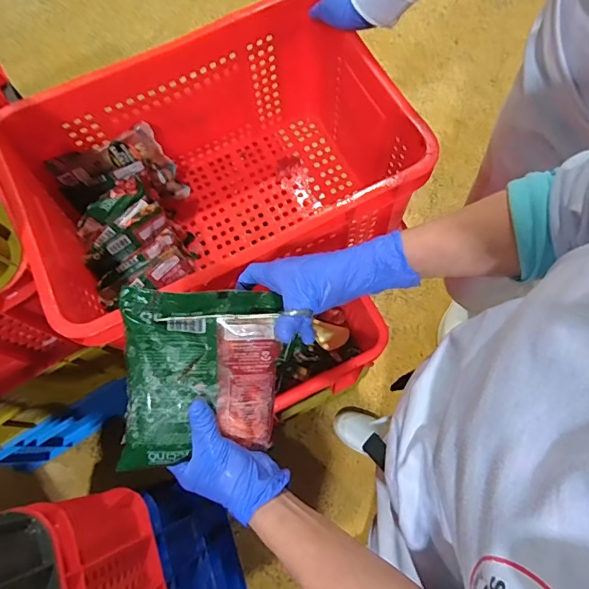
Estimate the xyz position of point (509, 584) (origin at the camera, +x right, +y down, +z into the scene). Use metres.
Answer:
(0.098, 0.131, 0.205)

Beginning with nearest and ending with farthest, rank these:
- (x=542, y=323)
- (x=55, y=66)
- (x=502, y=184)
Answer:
(x=542, y=323) < (x=502, y=184) < (x=55, y=66)

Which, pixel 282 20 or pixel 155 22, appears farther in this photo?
pixel 155 22

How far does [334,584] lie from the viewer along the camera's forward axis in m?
0.331

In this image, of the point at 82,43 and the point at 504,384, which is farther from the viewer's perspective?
the point at 82,43

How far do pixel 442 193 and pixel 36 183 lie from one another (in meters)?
1.112

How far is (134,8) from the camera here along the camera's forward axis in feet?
5.327

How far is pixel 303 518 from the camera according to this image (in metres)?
0.372

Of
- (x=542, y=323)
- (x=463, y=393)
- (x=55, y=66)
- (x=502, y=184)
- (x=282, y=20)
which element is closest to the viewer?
(x=542, y=323)

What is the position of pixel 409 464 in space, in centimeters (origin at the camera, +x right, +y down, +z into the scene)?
(9.7, 14.3, 38.1)

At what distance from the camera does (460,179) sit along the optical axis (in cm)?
140.0

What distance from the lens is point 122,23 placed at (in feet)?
5.256

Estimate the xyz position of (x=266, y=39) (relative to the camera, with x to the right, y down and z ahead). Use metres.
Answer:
(-0.042, -0.390, 0.693)

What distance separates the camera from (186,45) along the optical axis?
25.43 inches

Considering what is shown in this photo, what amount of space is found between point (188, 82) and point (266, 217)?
0.250 meters

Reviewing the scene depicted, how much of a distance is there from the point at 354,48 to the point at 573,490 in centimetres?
60.9

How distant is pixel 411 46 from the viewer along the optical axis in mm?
1577

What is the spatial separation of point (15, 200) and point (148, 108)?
236 mm

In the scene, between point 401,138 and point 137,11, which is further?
point 137,11

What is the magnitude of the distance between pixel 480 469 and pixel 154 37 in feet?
5.815

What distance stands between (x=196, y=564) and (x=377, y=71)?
87.2 centimetres

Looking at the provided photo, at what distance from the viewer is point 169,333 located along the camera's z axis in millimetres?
395

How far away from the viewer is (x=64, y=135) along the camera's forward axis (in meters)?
0.671
